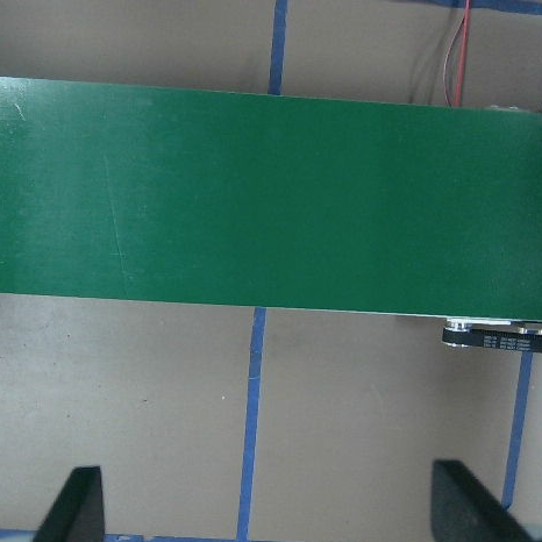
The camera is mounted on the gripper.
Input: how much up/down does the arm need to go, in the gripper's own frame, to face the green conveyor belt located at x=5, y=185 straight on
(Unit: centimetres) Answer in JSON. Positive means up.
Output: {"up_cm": 9.8}
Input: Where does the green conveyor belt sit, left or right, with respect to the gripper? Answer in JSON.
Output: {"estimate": "left"}
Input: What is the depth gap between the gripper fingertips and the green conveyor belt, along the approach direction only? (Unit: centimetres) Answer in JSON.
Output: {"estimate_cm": 22.6}
